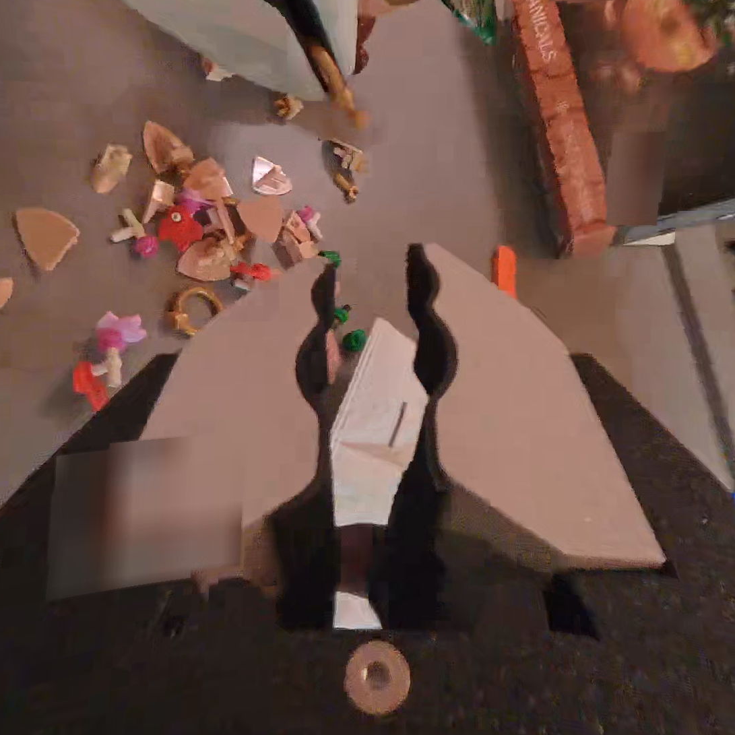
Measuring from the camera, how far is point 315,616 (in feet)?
0.644

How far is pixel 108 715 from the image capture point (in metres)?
0.052

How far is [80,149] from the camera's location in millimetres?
173

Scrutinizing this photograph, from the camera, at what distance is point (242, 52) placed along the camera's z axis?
0.114 m

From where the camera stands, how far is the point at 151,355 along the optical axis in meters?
0.180

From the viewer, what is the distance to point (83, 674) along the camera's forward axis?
0.058 m

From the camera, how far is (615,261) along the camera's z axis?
0.425 m

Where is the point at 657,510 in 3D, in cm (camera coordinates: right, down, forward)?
(3.7, 1.7, 7.0)

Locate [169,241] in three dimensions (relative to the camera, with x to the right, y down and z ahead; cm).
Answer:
(-7.0, -4.7, 18.9)

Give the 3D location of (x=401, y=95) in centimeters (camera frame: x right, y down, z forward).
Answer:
(1.9, -15.4, 28.3)

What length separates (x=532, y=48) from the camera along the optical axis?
0.314m

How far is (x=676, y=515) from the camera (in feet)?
0.229
